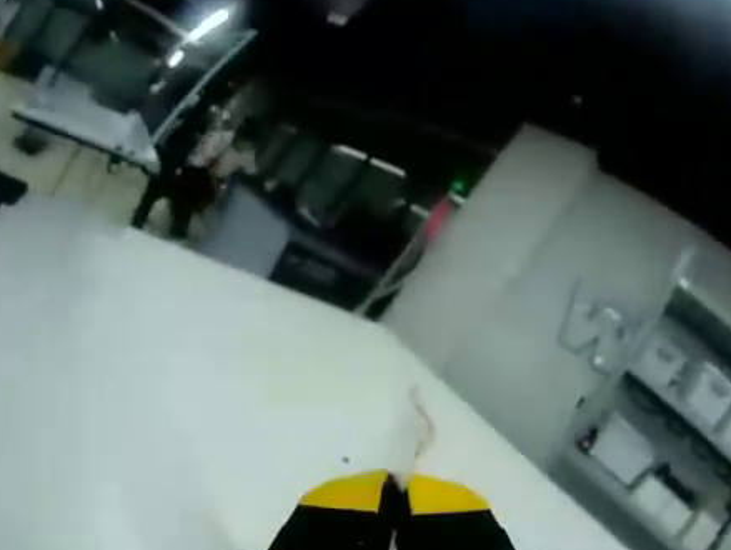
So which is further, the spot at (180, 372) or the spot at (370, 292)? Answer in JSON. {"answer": "spot at (370, 292)"}
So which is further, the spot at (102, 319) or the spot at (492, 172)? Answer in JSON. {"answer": "spot at (492, 172)"}
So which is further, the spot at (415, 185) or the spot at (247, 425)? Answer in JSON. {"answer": "spot at (415, 185)"}
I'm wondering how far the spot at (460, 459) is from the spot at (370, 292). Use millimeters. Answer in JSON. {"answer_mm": 2359}
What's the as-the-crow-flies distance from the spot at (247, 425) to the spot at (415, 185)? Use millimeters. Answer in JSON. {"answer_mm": 3416}
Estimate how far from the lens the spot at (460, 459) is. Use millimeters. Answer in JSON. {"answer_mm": 534}
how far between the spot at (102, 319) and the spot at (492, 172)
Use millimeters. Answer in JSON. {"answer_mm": 3090}
